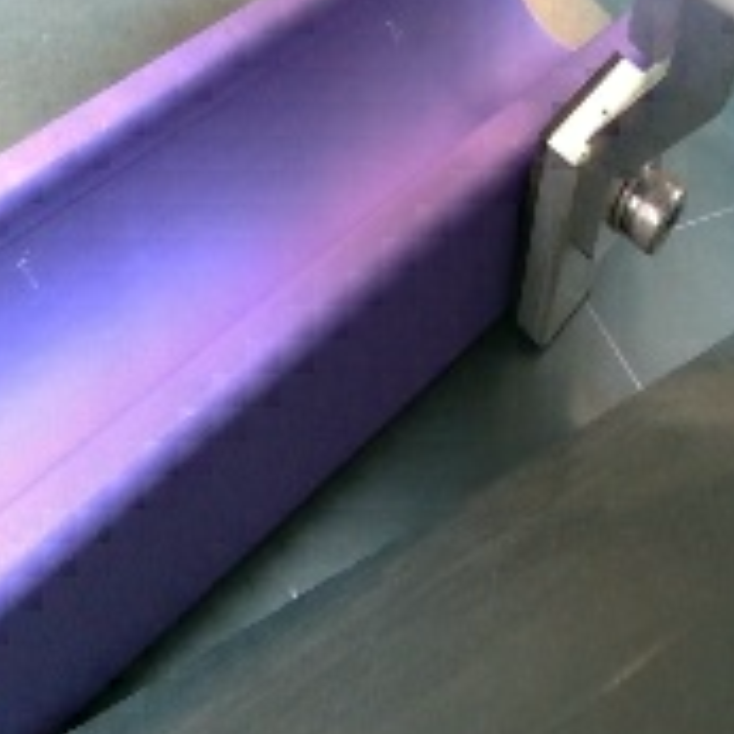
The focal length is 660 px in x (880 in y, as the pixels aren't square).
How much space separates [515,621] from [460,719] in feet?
0.043

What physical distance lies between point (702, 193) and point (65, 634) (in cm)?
14.3

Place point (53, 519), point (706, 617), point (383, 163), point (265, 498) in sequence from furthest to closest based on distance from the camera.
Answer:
1. point (383, 163)
2. point (265, 498)
3. point (53, 519)
4. point (706, 617)

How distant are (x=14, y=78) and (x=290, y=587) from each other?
0.450ft

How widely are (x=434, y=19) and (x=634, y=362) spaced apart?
0.246ft

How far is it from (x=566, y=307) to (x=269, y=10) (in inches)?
3.13

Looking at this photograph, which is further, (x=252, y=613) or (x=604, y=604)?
(x=252, y=613)

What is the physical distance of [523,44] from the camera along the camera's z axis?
0.156m

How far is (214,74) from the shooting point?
5.41 inches

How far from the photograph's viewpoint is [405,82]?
148mm

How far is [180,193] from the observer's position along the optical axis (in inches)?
5.30

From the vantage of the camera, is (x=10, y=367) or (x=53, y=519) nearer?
(x=53, y=519)

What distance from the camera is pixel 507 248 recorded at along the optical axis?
127 millimetres

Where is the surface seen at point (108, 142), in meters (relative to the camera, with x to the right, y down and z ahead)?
(-0.051, -0.034, 0.131)

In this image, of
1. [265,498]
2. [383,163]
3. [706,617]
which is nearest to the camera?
[706,617]

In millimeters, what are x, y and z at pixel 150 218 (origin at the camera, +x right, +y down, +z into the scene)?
(-43, -22, 133)

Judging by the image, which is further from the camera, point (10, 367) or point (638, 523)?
point (10, 367)

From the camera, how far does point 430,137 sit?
144 mm

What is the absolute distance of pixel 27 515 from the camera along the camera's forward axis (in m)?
0.096

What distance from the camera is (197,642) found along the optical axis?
0.374 feet

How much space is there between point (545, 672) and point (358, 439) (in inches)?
2.39

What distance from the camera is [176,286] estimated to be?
0.429ft

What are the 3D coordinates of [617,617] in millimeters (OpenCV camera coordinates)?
(26, 19, 68)
